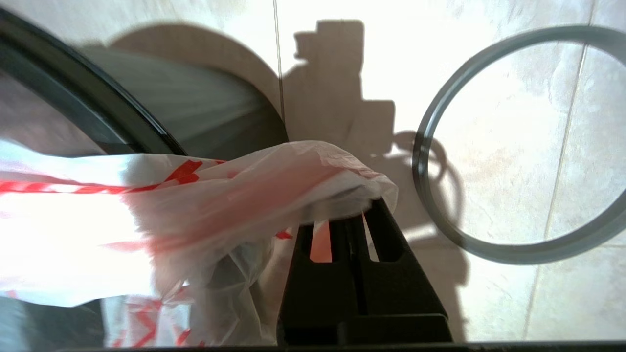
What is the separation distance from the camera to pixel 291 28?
31.4 cm

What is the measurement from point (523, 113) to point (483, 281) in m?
0.211

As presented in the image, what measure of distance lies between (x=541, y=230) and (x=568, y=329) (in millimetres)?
159

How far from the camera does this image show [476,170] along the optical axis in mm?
348

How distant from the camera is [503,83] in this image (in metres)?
0.315

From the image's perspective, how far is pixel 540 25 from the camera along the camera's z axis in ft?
0.966

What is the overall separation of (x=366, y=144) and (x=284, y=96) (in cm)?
10.3

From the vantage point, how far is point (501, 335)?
42.6cm

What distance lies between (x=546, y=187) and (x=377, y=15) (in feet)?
0.863

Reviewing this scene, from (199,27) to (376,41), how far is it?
0.182 meters

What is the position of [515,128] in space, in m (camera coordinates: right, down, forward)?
(0.213, -0.052, 0.329)

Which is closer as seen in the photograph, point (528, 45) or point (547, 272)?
point (528, 45)

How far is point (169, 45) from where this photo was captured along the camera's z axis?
33.1 cm

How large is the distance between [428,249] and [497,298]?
12.0cm

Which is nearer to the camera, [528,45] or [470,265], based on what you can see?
[528,45]

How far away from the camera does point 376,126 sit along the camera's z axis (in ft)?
1.117

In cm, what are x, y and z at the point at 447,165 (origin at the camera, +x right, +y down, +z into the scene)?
(14.8, -1.4, 34.8)

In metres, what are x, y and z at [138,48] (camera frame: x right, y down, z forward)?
(-0.188, -0.139, 0.335)

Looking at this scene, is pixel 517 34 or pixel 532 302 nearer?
pixel 517 34

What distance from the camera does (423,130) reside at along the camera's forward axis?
33.8 centimetres

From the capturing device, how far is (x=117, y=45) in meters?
0.334
